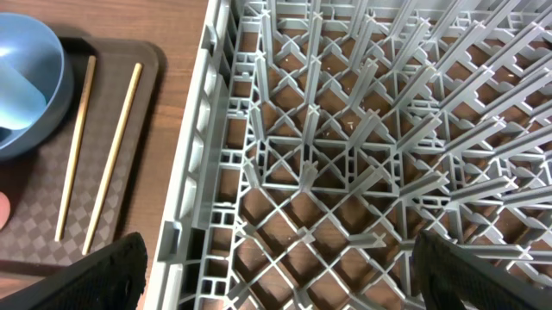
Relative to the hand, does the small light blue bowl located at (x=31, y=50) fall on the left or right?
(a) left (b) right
a

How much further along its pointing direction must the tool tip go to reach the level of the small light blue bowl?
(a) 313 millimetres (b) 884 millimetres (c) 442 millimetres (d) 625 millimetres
a

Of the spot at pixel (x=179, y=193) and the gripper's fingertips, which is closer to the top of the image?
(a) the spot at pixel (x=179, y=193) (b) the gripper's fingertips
a

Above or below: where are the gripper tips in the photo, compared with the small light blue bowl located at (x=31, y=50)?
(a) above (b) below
b

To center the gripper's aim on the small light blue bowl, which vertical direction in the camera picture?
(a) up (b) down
a

